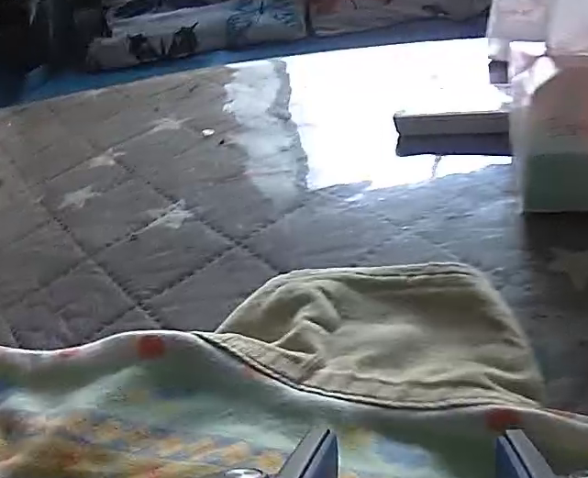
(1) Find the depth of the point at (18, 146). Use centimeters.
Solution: Approximately 47.4 cm.
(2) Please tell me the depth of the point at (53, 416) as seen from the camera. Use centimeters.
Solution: That's 20.0 cm.
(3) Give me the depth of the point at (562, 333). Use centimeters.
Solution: Somewhere near 22.2 cm.
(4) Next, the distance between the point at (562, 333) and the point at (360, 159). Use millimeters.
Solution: 164 mm
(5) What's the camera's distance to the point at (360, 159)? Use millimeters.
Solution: 356 mm from the camera.
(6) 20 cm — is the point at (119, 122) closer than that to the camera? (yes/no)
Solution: no
